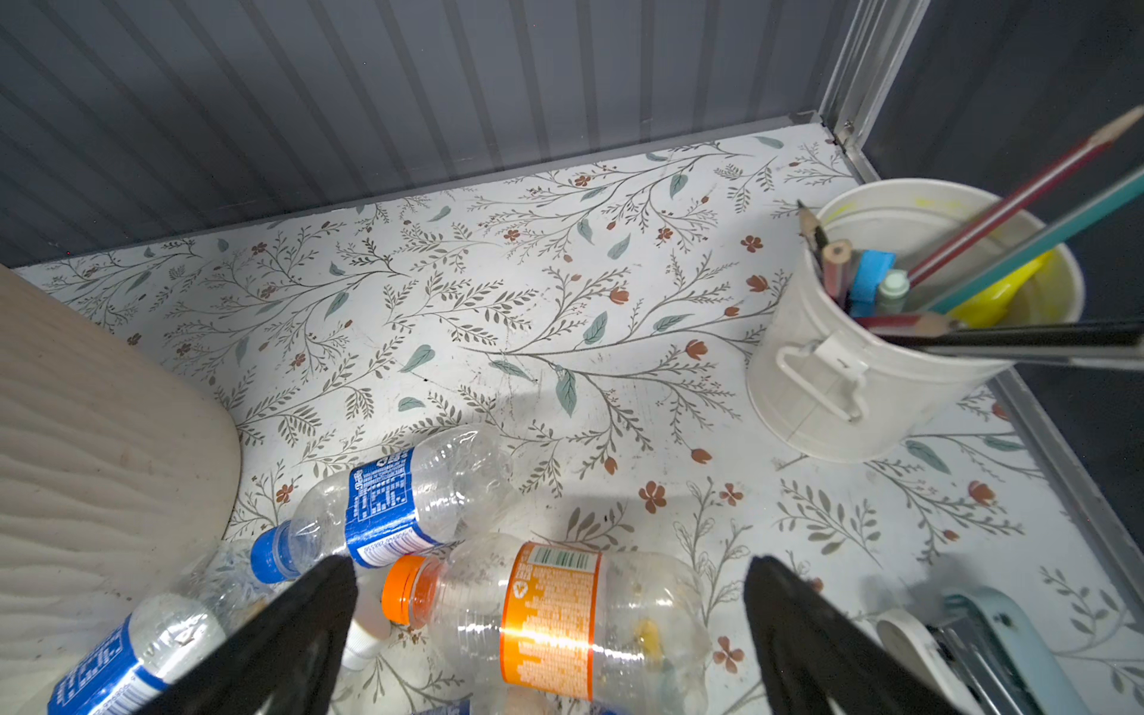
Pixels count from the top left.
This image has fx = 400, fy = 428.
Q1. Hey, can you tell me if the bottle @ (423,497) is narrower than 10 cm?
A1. yes

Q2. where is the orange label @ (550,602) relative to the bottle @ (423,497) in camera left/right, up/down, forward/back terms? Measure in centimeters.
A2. right 6.8 cm, down 3.0 cm, back 3.7 cm

